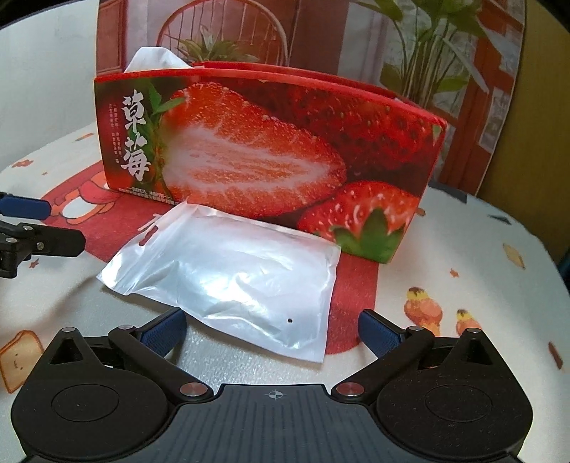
**Question:** Tell me the distance from the camera to point (x=184, y=275). (Unit: m)
**Answer:** about 0.17 m

**Question:** If I drew a straight line from the red strawberry-printed cardboard box located at (x=271, y=157) to point (x=219, y=239), how long would it be? (Unit: m)
If something is missing from the image, reply 'absent'.
**Answer:** about 0.07 m

**Question:** Depth reading at point (x=363, y=325)? (Unit: m)
**Answer:** about 0.13 m

